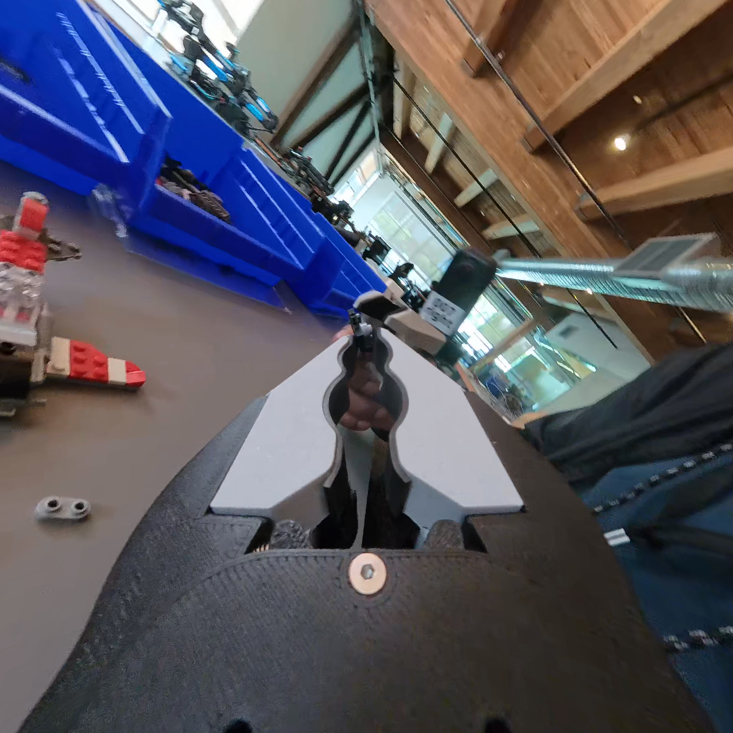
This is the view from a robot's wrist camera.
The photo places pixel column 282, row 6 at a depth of 330 cm.
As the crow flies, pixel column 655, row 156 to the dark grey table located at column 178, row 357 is 471 cm.
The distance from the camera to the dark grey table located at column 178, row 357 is 22 cm.
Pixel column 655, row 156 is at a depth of 311 cm.
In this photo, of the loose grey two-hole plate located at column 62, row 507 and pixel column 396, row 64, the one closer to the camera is the loose grey two-hole plate located at column 62, row 507.
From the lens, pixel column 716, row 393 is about 27 cm away.
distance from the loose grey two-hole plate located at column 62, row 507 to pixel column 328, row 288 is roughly 41 cm
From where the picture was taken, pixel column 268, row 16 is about 328 cm away.
